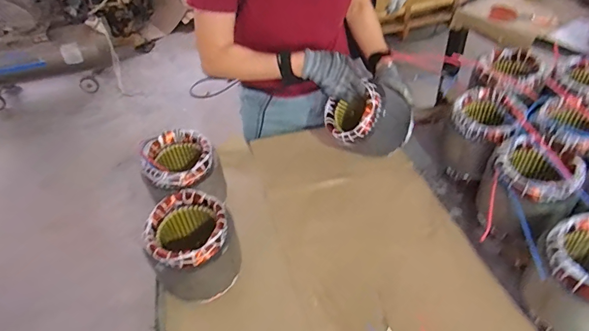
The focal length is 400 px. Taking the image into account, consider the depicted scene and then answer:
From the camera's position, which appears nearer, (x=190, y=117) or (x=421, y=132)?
(x=421, y=132)

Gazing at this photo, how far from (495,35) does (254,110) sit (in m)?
0.934

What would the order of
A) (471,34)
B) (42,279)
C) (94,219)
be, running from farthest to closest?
1. (94,219)
2. (42,279)
3. (471,34)

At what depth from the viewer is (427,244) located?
2.676 feet

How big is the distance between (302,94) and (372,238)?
0.404 m

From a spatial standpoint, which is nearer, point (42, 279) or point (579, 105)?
point (579, 105)

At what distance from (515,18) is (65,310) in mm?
2084

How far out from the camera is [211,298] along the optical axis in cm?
76.2

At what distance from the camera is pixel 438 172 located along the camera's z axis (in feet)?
3.161

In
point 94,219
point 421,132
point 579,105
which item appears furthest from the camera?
point 94,219

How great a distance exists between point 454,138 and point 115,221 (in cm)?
173.5

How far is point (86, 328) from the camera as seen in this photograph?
165.2 cm

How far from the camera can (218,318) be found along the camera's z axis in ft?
2.432

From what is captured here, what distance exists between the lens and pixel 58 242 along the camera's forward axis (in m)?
2.025

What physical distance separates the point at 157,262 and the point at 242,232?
9.49 inches

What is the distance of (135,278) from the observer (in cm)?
177.2

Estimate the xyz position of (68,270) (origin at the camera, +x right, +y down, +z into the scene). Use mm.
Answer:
(-1041, 486, 1868)

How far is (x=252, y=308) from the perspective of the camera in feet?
2.446

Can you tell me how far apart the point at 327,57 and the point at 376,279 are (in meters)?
0.456

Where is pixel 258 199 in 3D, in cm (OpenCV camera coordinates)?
(-8.3, 7.9, 94.1)

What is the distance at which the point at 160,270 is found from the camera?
0.671 meters

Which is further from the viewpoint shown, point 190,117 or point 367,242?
point 190,117

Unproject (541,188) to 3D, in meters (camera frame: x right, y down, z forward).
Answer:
(0.427, 0.040, 0.700)
